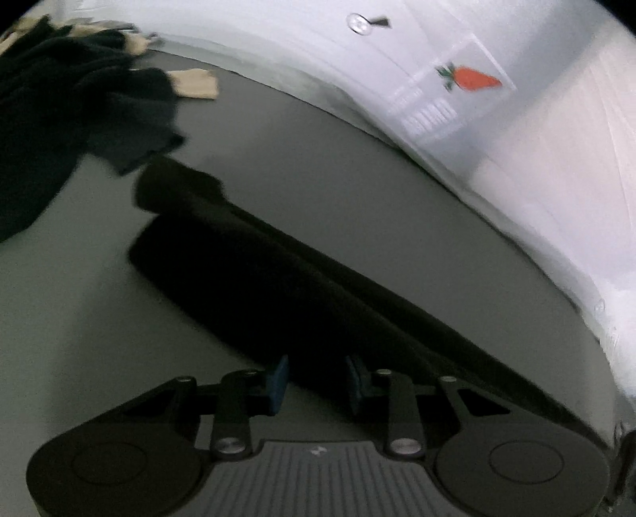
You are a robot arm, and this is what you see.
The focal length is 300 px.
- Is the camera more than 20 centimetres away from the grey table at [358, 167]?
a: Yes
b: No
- a
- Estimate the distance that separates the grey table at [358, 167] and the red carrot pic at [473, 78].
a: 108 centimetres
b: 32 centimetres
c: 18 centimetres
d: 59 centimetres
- c
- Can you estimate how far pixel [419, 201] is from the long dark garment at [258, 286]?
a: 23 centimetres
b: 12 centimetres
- a
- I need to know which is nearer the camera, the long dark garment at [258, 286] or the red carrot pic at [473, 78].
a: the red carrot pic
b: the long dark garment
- b
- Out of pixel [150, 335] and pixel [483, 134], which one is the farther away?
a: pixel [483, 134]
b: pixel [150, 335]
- a
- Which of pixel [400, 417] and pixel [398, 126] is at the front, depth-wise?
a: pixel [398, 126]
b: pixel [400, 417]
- b
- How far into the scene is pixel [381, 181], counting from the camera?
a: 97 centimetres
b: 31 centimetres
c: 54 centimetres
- b
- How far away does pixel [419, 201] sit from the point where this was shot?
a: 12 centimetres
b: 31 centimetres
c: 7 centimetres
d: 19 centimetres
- b
